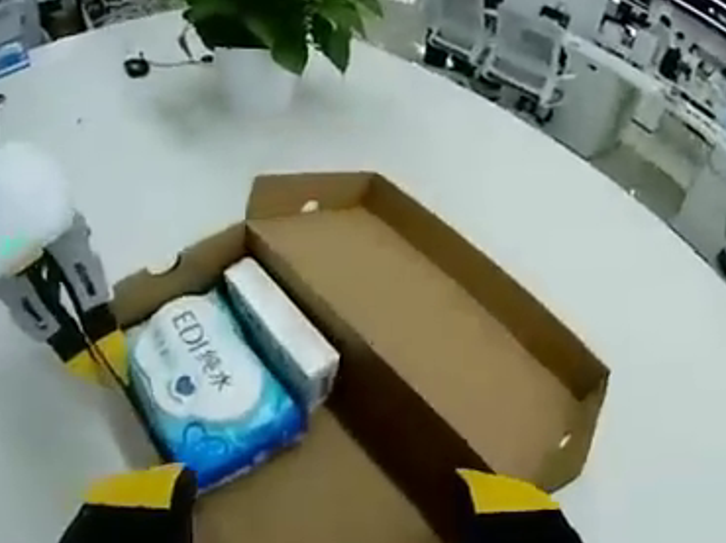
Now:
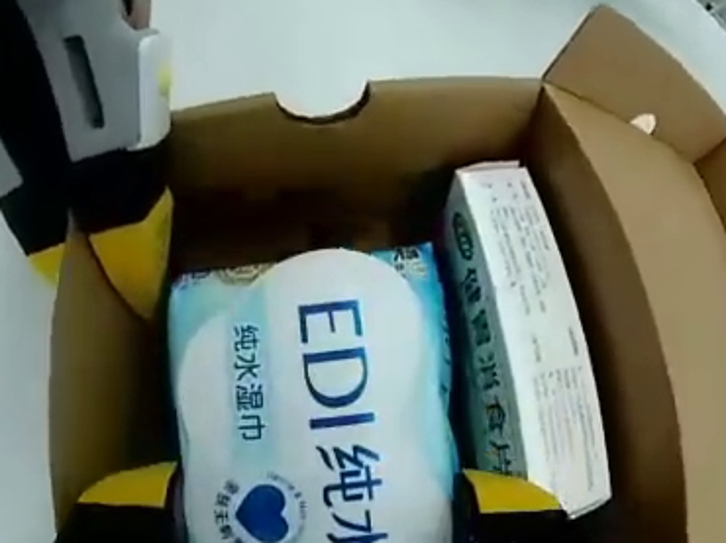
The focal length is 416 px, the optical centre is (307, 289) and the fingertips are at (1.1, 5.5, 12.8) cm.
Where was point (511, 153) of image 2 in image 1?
[244, 254]
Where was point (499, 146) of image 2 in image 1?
[238, 253]
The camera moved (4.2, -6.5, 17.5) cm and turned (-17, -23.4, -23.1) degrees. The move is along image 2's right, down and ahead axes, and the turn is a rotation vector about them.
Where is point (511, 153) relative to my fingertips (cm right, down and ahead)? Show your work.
In image 1: (244, 254)
Lens distortion: too large to triangulate
Depth ≈ 13.8 cm
Right of the camera ≈ 7.7 cm
Down from the camera ≈ -5.2 cm
From the fingertips = (right, down, depth) - fingertips = (7.7, -5.2, 13.8) - (1.1, 5.5, 12.8) = (6.6, -10.7, 1.0) cm
Between the fingers? no
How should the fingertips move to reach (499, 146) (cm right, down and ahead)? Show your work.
In image 1: (238, 253)
Lens distortion: too large to triangulate
Depth ≈ 13.4 cm
Right of the camera ≈ 7.0 cm
Down from the camera ≈ -5.3 cm
From the fingertips = (right, down, depth) - fingertips = (7.0, -5.3, 13.4) - (1.1, 5.5, 12.8) = (5.9, -10.8, 0.6) cm
Between the fingers? no
